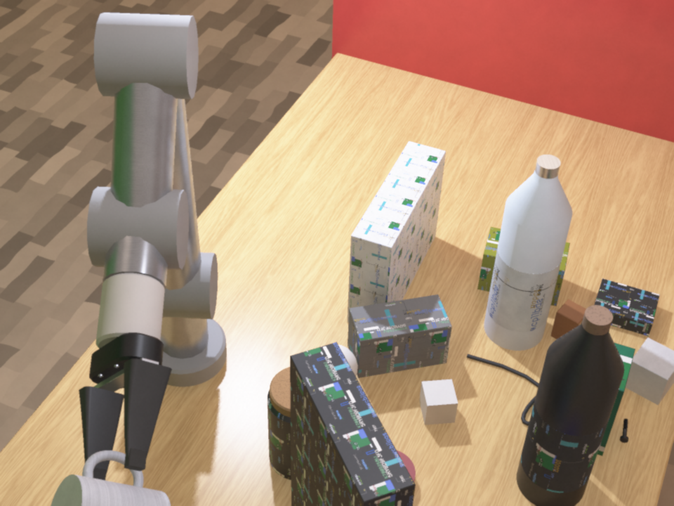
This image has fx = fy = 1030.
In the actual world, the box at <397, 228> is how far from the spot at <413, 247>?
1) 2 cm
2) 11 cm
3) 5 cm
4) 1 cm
2
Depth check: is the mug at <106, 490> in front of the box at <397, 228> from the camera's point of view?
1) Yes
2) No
1
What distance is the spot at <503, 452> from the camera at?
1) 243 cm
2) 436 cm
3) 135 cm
3
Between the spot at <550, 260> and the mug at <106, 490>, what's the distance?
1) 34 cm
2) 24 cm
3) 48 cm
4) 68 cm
4
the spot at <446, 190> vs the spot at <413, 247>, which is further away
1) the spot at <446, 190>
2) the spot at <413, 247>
1
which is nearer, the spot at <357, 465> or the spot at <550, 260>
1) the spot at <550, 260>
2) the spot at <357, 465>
2
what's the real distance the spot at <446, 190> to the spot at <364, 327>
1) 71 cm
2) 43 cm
2
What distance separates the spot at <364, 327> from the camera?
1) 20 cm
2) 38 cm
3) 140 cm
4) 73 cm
3
